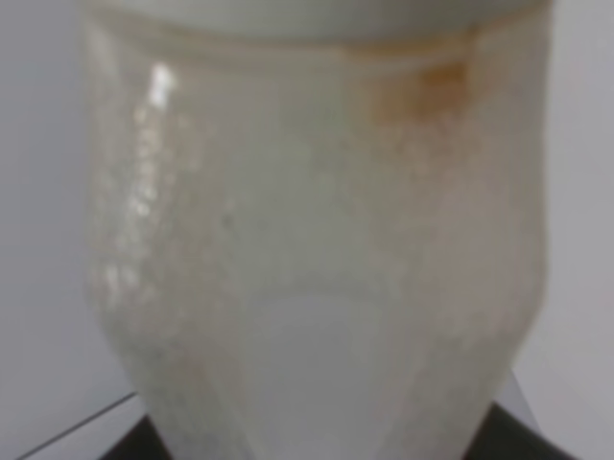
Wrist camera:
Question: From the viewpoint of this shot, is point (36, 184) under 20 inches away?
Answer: yes

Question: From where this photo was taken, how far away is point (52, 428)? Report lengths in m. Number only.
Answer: 0.478

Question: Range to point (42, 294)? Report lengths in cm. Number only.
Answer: 42.5

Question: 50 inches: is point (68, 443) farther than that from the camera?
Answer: no

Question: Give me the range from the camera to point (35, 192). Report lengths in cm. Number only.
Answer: 39.0

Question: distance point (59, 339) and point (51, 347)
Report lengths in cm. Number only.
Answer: 0.9

